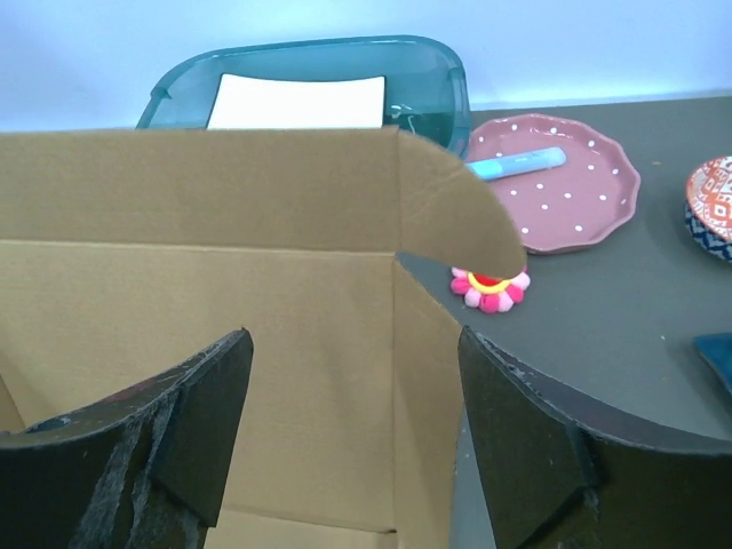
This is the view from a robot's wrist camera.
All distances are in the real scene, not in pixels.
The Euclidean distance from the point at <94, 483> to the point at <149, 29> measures sixty-three centimetres.
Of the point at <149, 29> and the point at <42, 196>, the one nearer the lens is the point at <42, 196>.
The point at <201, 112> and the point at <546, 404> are fifty-eight centimetres apart.
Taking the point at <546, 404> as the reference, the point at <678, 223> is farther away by thirty-five centimetres.
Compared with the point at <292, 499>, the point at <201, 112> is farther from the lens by twenty-eight centimetres.
